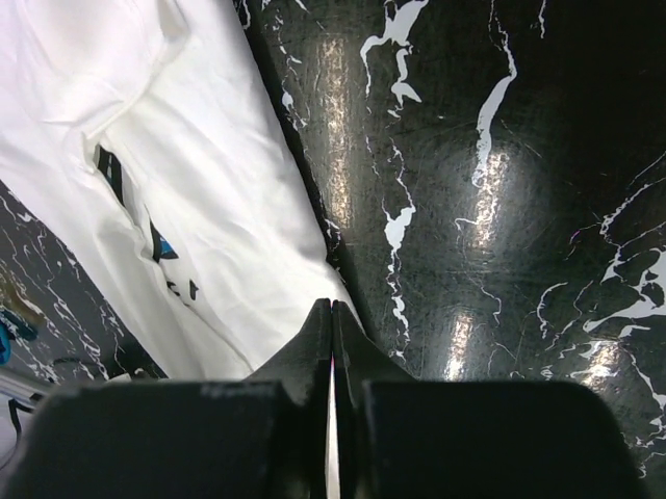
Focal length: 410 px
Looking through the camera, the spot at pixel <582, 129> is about 0.158 m away.
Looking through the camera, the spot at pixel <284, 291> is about 0.256 m away.
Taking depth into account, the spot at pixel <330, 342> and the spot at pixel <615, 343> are 0.182 m apart.
